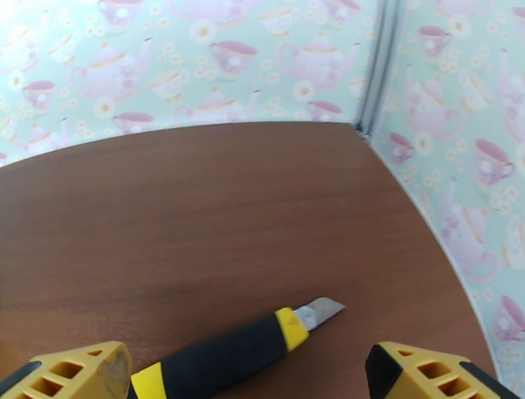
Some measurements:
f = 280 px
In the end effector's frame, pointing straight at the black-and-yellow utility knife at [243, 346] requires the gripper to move down.
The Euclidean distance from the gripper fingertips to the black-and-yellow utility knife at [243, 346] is 8.1 cm.
